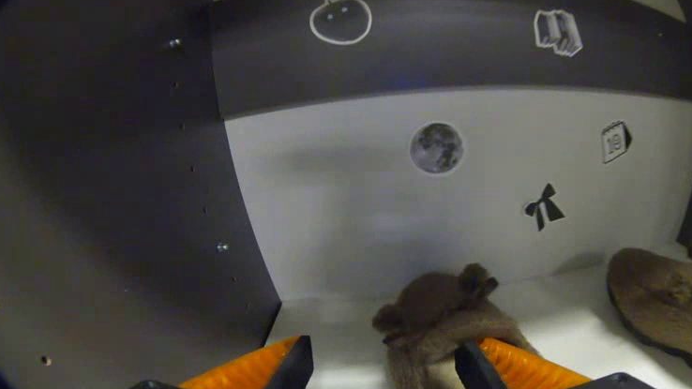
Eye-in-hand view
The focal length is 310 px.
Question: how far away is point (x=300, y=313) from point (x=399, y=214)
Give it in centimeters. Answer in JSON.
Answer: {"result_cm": 15.1}

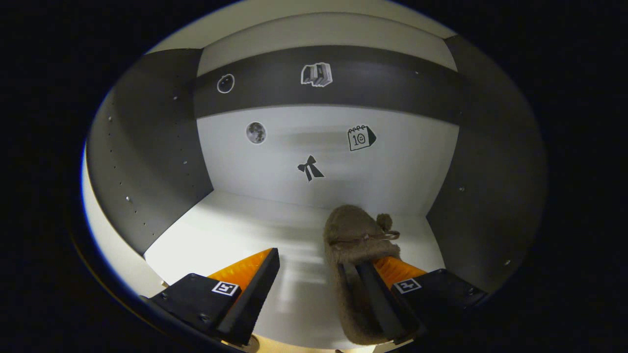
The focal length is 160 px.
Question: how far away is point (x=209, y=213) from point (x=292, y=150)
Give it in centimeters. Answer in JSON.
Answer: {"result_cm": 22.9}

